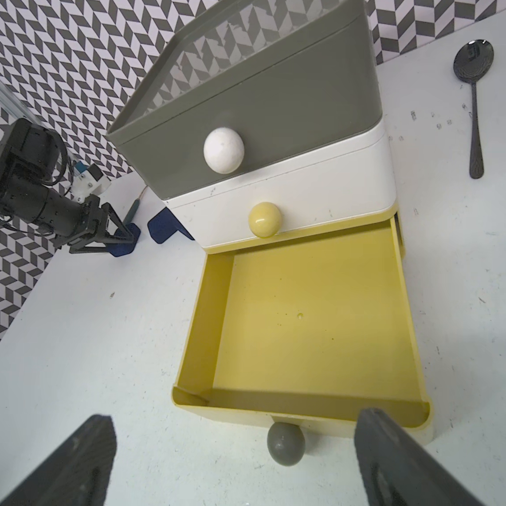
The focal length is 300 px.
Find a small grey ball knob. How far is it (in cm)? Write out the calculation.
Pixel: (287, 442)
Edge pixels: (267, 444), (304, 444)
Size in the image = 304 - 267 = 37 px
True size ≈ 2.7 cm
Distance from the camera = focal length * true size / size in the image = 300 * 2.7 / 37 = 21.9 cm
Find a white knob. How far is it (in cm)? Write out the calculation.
Pixel: (225, 144)
Edge pixels: (203, 150), (243, 150)
Size in the image = 243 - 203 = 40 px
True size ≈ 2.7 cm
Distance from the camera = focal length * true size / size in the image = 300 * 2.7 / 40 = 20.2 cm
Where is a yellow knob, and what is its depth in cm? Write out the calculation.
Pixel: (266, 216)
Edge pixels: (248, 220), (281, 220)
Size in the image = 281 - 248 = 33 px
True size ≈ 2.8 cm
Distance from the camera = focal length * true size / size in the image = 300 * 2.8 / 33 = 25.5 cm
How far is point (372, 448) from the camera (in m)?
0.079
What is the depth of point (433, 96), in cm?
38.5
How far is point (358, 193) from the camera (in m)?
0.227
